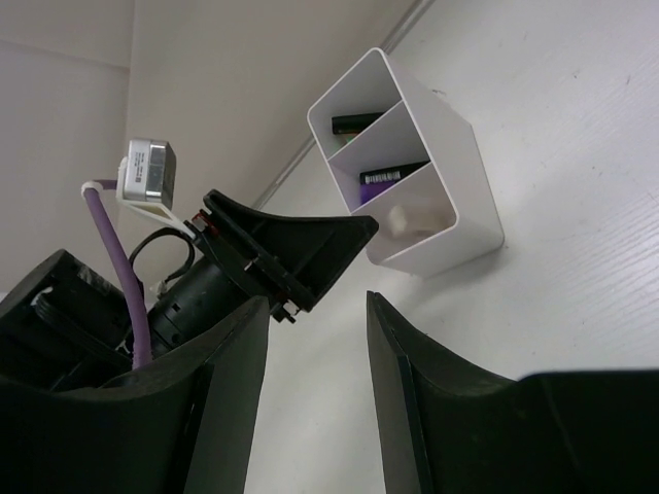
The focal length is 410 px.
the spot at pixel <55, 114> range from camera: 53.7 cm.
camera-to-spot at pixel <349, 283> distance: 48.5 cm.
far object the spot at pixel <574, 91> vs the spot at pixel <424, 415>: The spot at pixel <574, 91>.
farther of the spot at pixel <582, 308> and the spot at pixel <339, 417>: The spot at pixel <339, 417>.
